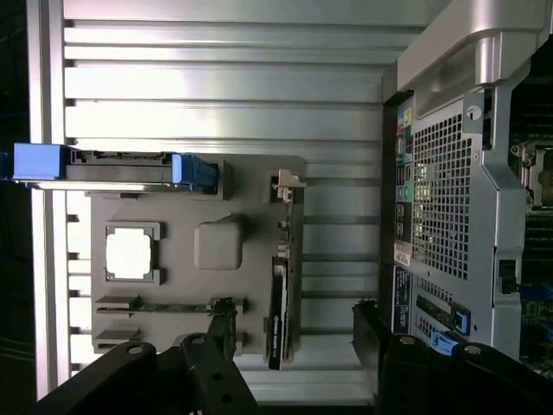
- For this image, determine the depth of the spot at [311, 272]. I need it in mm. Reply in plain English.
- Roughly 361 mm.
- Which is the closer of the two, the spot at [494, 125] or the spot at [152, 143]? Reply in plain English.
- The spot at [494, 125], I think.
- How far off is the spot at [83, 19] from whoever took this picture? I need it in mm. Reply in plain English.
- About 347 mm.
